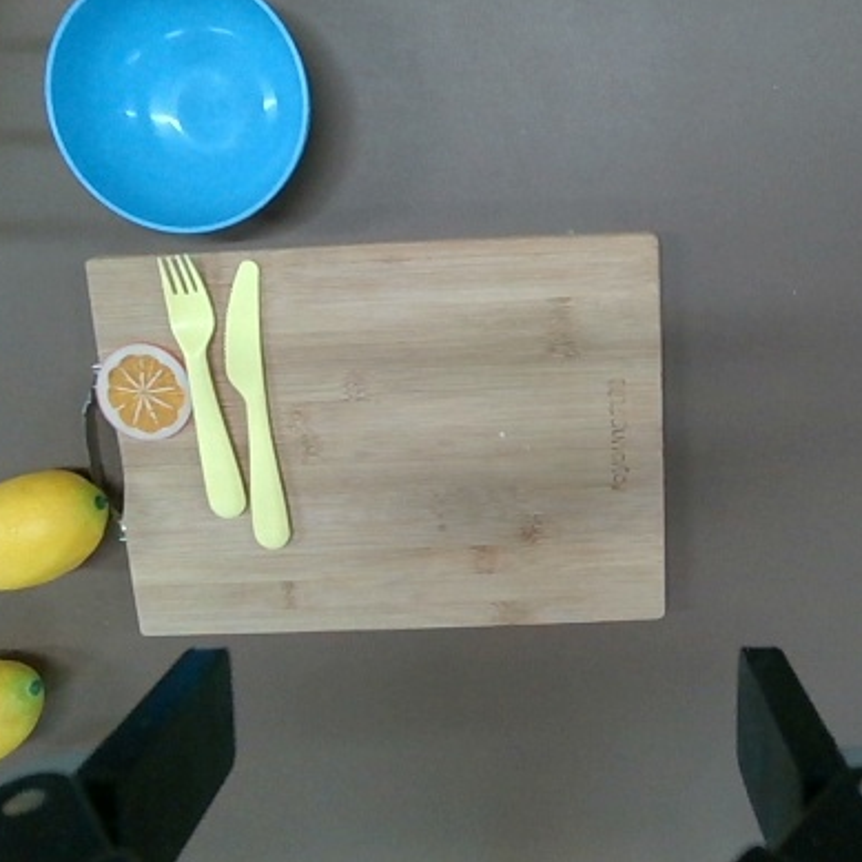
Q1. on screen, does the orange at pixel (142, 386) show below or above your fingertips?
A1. above

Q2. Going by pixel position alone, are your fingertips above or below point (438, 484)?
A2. below

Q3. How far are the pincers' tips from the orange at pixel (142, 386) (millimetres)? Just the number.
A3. 403

